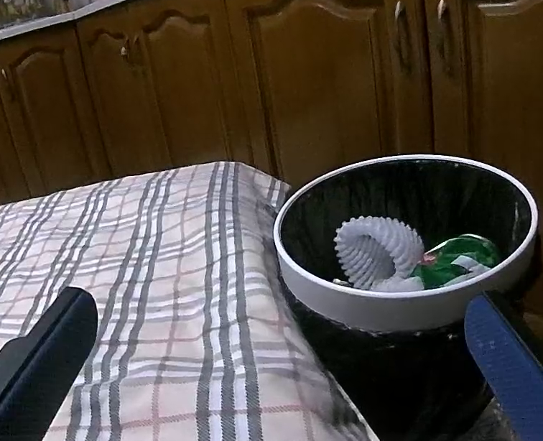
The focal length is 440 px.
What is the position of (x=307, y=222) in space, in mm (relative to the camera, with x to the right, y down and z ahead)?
(31, 2, 382)

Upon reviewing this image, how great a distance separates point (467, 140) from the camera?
63.9cm

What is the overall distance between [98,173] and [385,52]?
133.8 centimetres

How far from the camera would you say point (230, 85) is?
38.18 inches

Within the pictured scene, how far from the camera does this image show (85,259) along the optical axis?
0.384 meters

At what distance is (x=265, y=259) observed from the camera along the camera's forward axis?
33.9 centimetres

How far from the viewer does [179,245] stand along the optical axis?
383 millimetres

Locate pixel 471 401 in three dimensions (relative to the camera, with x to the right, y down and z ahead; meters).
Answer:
(0.157, 0.149, 0.308)

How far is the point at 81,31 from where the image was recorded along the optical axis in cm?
142.6

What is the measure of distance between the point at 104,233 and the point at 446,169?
0.337 m

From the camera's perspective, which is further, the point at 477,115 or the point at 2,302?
the point at 477,115

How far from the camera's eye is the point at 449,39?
580 mm

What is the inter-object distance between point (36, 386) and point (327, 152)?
81.6 cm

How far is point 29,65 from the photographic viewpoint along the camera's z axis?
4.470ft

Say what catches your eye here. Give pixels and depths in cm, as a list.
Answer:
- green packet (460, 253): 35.3 cm
- white ribbed wrapper (373, 249): 38.2 cm

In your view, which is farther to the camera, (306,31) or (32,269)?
(306,31)

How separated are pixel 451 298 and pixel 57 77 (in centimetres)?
161.4

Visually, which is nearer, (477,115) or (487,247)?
(487,247)
